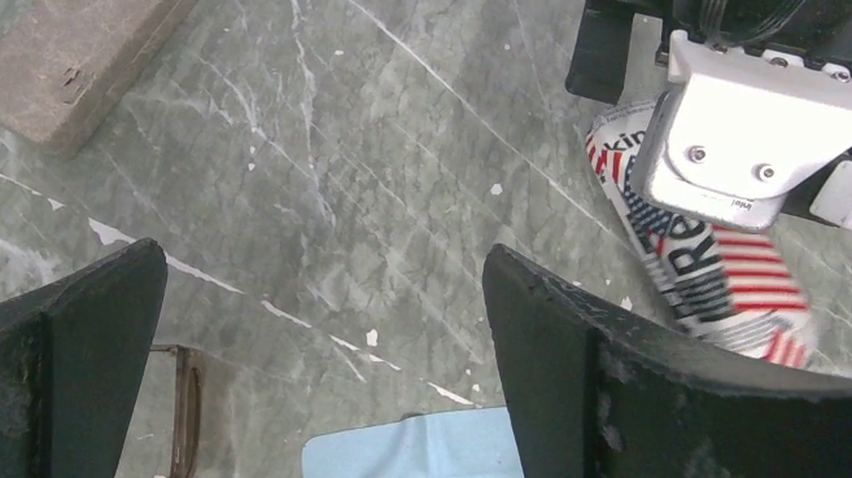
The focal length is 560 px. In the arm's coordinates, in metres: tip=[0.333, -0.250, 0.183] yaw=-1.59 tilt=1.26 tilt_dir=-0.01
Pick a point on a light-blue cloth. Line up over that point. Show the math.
Light-blue cloth: at (438, 454)
Where the gripper would land: (333, 328)
Error right in the image ≈ 0.055 m
Error up in the image ≈ -0.062 m
Image right, in the arm's axes = (cos(yaw), sin(yaw)) = (cos(-1.59), sin(-1.59)) = (-0.019, -1.000)
Image up, in the arm's axes = (-sin(yaw), cos(yaw)) = (1.000, -0.019)
Move = error right × image right + error up × image up = 0.055 × (-0.019, -1.000) + (-0.062) × (1.000, -0.019) = (-0.063, -0.054) m
New position = tip + move = (0.333, -0.250) + (-0.063, -0.054) = (0.270, -0.304) m
Length of the move = √((-0.063)² + (-0.054)²) = 0.083 m
Lined up before the move (within 0.02 m)? 0.083 ≥ 0.02, so no
